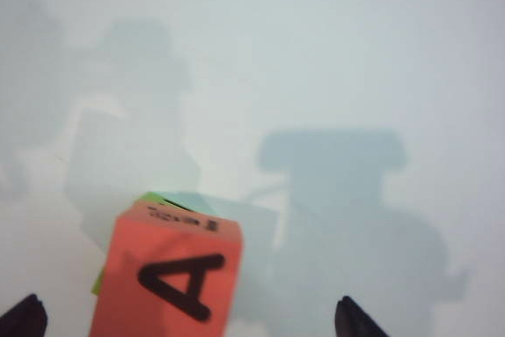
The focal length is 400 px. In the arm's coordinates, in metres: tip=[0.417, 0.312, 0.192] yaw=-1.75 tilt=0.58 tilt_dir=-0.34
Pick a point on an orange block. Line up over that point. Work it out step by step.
Orange block: at (171, 270)
Where the gripper would land: (191, 259)
Gap right in the picture ≈ -0.007 m
Gap up in the picture ≈ -0.003 m
Picture right, in the arm's axes = (cos(yaw), sin(yaw)) = (cos(-1.75), sin(-1.75)) = (-0.178, -0.984)
Picture up, in the arm's axes = (-sin(yaw), cos(yaw)) = (0.984, -0.178)
Move = gap right × picture right + gap up × picture up = -0.007 × (-0.178, -0.984) + (-0.003) × (0.984, -0.178) = (-0.002, 0.007) m
Goal = tip + move = (0.417, 0.312) + (-0.002, 0.007) = (0.415, 0.319) m
Length of the move = √((-0.002)² + 0.007²) = 0.007 m
Lined up to begin with (within 0.02 m)? 0.007 < 0.02, so yes
